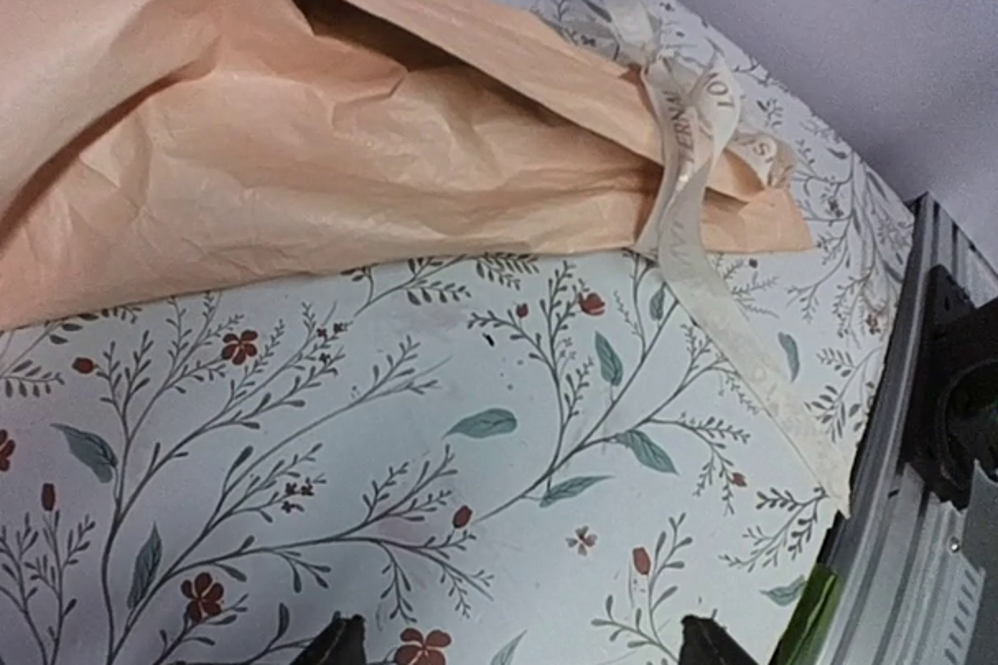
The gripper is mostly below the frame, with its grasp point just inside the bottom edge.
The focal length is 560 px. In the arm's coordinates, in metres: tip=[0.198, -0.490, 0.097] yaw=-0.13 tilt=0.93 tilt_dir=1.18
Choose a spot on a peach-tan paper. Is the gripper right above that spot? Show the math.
Peach-tan paper: pixel (209, 132)
Where the gripper would land: (440, 632)
Error right in the picture ≈ -0.099 m
Error up in the picture ≈ 0.144 m
Picture right, in the arm's axes = (cos(yaw), sin(yaw)) = (cos(-0.13), sin(-0.13)) = (0.992, -0.130)
Picture up, in the arm's axes = (-sin(yaw), cos(yaw)) = (0.130, 0.992)
Move = error right × picture right + error up × picture up = -0.099 × (0.992, -0.130) + 0.144 × (0.130, 0.992) = (-0.079, 0.156) m
New position = tip + move = (0.198, -0.490) + (-0.079, 0.156) = (0.119, -0.334) m
Length of the move = √((-0.079)² + 0.156²) = 0.175 m
Lined up (within 0.02 m)? 0.175 ≥ 0.02, so no
